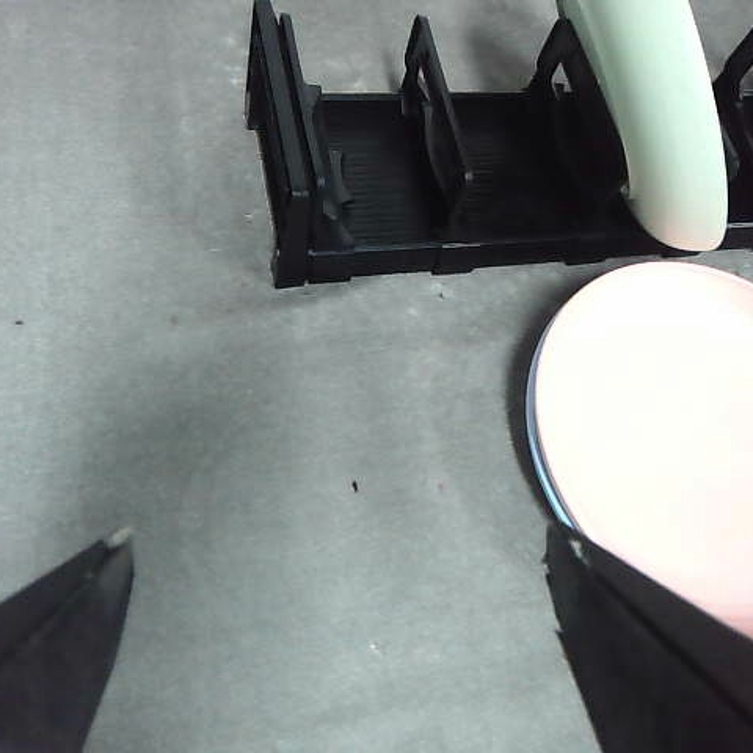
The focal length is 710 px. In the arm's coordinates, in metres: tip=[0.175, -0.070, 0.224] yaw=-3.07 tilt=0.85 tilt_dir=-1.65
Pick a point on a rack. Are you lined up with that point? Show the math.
Rack: pixel (418, 179)
Spot straight below the gripper: (265, 666)
Gap right in the picture ≈ 0.076 m
Gap up in the picture ≈ 0.262 m
Picture right, in the arm's axes = (cos(yaw), sin(yaw)) = (cos(-3.07), sin(-3.07)) = (-0.997, -0.072)
Picture up, in the arm's axes = (-sin(yaw), cos(yaw)) = (0.072, -0.997)
Move = gap right · picture right + gap up · picture up = 0.076 · (-0.997, -0.072) + 0.262 · (0.072, -0.997) = (-0.057, -0.267) m
Target = tip + move = (0.175, -0.070) + (-0.057, -0.267) = (0.118, -0.337) m
Distance to move = √((-0.057)² + (-0.267)²) = 0.273 m
Lined up (within 0.02 m)? 0.273 ≥ 0.02, so no
